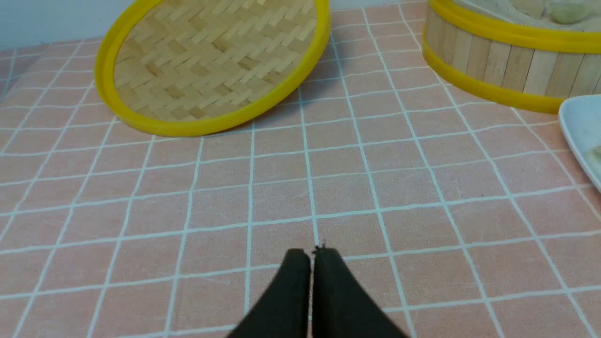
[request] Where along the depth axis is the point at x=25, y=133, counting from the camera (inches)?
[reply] 15.6
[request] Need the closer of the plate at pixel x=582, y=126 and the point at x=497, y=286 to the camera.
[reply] point at x=497, y=286
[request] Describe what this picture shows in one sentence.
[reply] A dark gripper points over a pinkish-brown tiled surface with pale grout lines, with a yellow-rimmed woven tray or basket at the top left, another yellow-banded container at the top right holding something pale, and part of a white dish at the right edge.
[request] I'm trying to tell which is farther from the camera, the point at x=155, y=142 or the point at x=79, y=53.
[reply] point at x=79, y=53
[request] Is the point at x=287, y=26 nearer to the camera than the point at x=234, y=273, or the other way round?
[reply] point at x=234, y=273
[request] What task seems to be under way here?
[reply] Unclear; possibly moving items between containers
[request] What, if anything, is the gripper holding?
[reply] Nothing
